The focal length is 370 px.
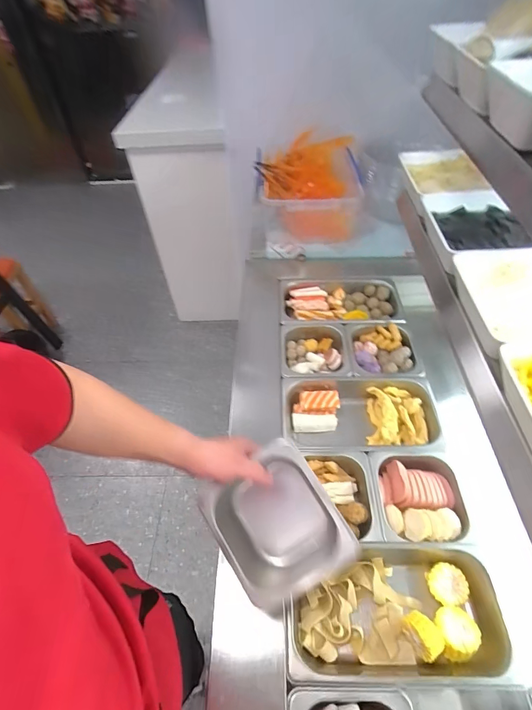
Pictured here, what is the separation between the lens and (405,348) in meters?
0.87

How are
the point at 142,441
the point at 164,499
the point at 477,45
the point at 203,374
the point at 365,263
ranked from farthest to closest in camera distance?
the point at 203,374 → the point at 164,499 → the point at 365,263 → the point at 477,45 → the point at 142,441

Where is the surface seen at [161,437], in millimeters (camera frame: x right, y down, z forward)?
(-134, 106, 469)

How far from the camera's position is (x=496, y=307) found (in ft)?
2.15

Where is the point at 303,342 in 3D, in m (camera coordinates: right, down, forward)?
(0.096, -0.031, 0.930)

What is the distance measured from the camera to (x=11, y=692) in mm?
206

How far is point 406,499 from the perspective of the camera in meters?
0.67

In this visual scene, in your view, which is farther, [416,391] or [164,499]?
[164,499]

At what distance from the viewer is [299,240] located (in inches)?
46.02

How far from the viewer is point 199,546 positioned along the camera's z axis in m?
1.30

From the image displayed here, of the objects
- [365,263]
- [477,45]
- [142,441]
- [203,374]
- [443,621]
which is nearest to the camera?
[142,441]

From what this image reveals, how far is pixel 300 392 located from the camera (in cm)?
83.0

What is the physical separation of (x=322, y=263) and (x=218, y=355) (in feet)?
3.02

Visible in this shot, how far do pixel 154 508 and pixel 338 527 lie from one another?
115.2 cm

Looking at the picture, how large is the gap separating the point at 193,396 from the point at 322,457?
46.78 inches

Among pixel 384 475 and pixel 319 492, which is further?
pixel 384 475

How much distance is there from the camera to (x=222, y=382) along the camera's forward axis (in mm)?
1847

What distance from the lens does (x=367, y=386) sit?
2.729 ft

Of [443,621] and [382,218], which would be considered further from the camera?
[382,218]

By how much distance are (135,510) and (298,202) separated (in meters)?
1.25

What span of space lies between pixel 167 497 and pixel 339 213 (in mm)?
1200

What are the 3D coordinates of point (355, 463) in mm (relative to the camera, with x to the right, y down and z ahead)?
(171, 207, 701)

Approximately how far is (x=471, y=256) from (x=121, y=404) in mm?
609
